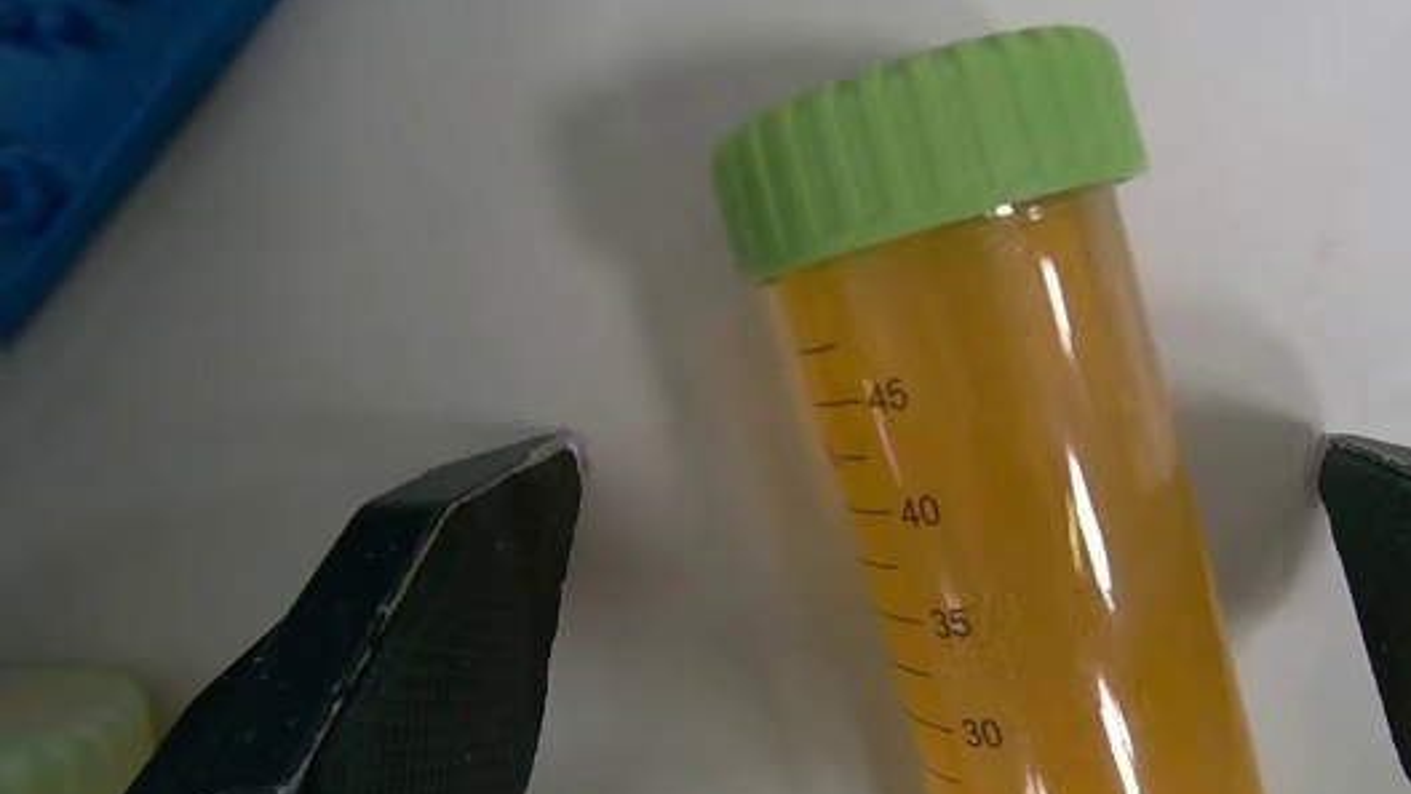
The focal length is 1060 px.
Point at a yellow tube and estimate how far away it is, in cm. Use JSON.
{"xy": [976, 351], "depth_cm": 8.1}
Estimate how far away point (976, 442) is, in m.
0.082
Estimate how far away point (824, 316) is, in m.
0.085
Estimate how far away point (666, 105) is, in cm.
10.2
